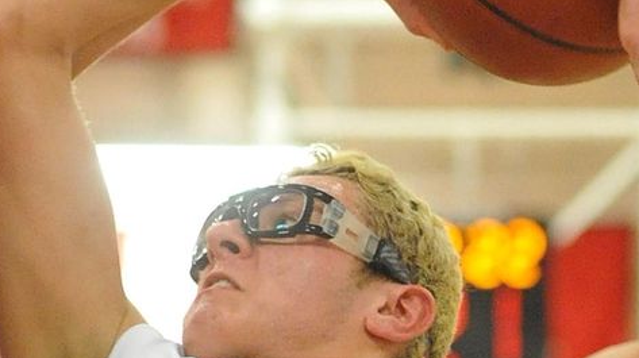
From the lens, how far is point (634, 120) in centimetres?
1224

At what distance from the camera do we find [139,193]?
1061 centimetres

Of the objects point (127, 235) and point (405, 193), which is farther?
point (127, 235)

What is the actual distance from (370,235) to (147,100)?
11.0 meters

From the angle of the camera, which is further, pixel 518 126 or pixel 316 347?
pixel 518 126

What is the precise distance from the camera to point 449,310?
420 cm

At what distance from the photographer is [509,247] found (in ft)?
38.3

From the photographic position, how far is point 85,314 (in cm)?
381

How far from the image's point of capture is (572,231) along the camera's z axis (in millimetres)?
12395

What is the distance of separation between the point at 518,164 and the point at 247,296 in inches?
507

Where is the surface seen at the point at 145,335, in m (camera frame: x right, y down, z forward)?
(-0.24, 0.21, 3.84)

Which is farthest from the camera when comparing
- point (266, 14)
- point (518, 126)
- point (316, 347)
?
point (518, 126)

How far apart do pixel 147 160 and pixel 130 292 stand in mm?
564

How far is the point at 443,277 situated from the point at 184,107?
10.8 meters

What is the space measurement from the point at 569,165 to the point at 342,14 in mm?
6773

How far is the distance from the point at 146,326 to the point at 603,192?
8.43 metres

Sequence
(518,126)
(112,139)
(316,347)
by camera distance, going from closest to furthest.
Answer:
(316,347), (518,126), (112,139)

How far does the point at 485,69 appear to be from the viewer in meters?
3.90

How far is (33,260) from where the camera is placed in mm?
3744

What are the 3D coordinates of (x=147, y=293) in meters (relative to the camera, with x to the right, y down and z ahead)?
(-0.63, 0.42, 10.40)

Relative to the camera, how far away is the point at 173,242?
34.6 ft

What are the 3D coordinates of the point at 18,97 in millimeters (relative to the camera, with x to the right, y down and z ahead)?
(-394, -106, 3719)

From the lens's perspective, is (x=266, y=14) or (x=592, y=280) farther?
(x=592, y=280)
